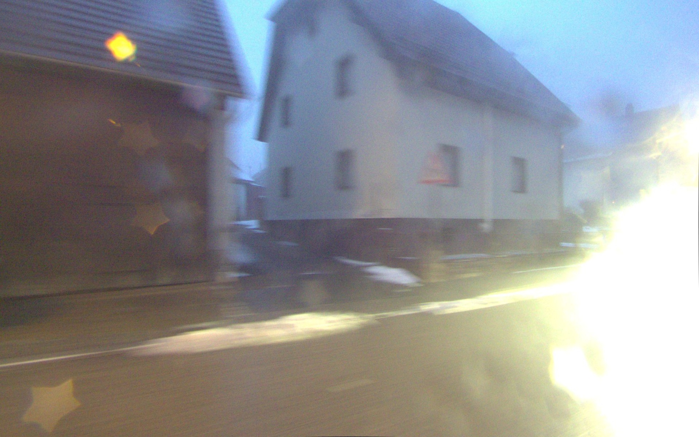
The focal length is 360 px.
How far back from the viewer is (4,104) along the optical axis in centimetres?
594

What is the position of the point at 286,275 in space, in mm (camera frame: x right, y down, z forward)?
(-1467, 1174, 8049)

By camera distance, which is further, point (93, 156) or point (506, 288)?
point (506, 288)

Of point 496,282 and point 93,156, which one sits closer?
point 93,156

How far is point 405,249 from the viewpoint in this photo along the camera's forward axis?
32.5 ft

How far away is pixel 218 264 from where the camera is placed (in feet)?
25.8

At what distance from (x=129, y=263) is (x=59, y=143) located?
234 centimetres

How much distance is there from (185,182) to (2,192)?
9.15 ft

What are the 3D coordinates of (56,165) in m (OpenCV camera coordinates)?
(-5.18, -0.93, 6.28)

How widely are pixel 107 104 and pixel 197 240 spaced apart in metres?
2.92

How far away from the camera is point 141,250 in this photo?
7.03m

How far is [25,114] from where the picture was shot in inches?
240

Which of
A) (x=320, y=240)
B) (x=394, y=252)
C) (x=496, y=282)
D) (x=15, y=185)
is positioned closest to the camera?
(x=15, y=185)

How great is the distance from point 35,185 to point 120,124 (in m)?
1.70

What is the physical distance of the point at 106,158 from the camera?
6.66 m

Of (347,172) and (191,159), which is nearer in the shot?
(191,159)

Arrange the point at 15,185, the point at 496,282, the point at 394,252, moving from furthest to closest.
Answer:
the point at 394,252
the point at 496,282
the point at 15,185

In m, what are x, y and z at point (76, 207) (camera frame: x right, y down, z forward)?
(-4.96, -0.25, 6.47)

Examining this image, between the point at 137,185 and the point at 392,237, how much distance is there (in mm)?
5950

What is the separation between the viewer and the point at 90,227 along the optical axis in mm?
6604

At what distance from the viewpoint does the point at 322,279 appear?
7835 mm

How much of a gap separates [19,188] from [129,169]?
164cm

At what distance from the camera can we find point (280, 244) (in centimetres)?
1211
